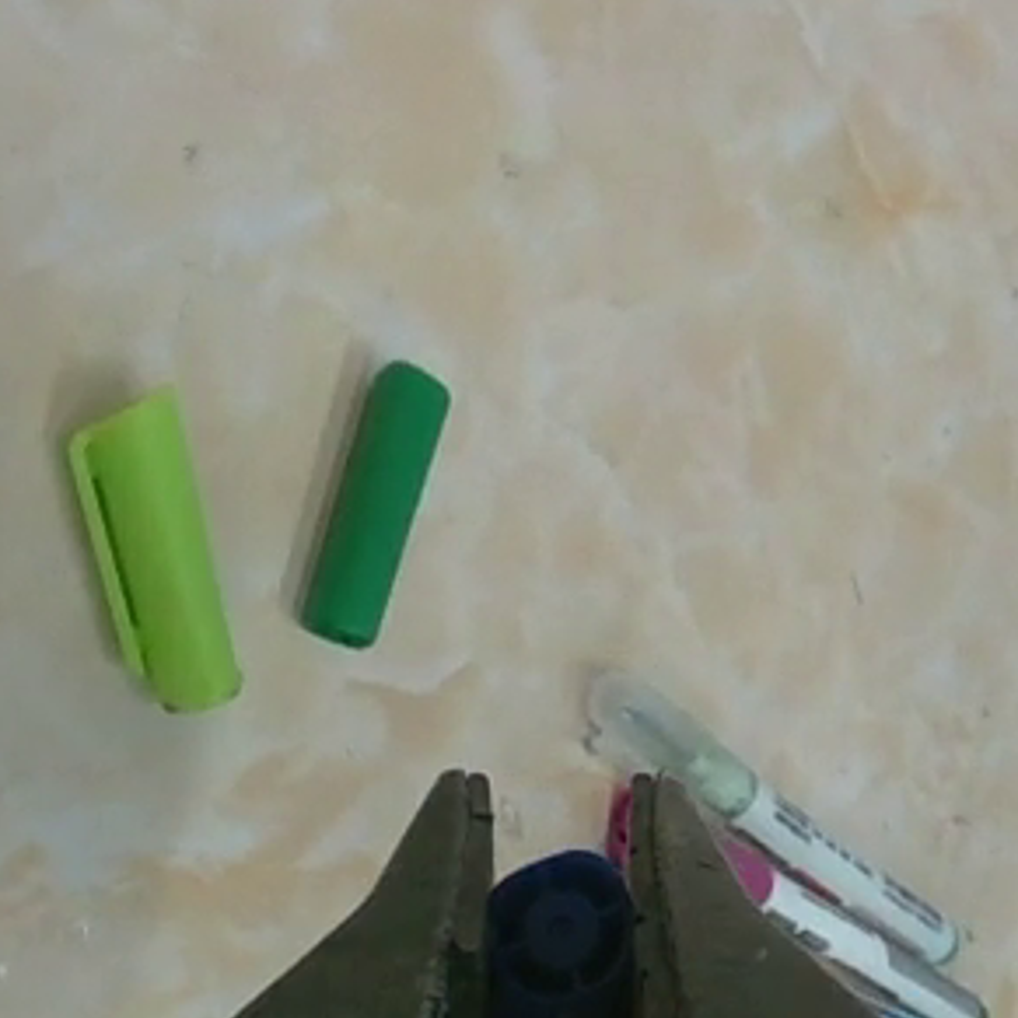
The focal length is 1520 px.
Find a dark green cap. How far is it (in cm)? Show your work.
Position in the image: (376, 505)
Opposite edges: (332, 642), (416, 368)
Size in the image = sqrt((416 - 332)^2 + (642 - 368)^2) = 287 px
True size: about 4.3 cm
Depth = focal length * true size / size in the image = 1520 * 4.3 / 287 = 22.8 cm
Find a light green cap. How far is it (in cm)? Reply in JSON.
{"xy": [155, 550], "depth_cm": 19.3}
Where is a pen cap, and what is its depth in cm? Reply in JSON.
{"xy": [557, 988], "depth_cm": 11.8}
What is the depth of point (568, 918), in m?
0.12
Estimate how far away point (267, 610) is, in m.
0.22
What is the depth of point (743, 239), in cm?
30.4
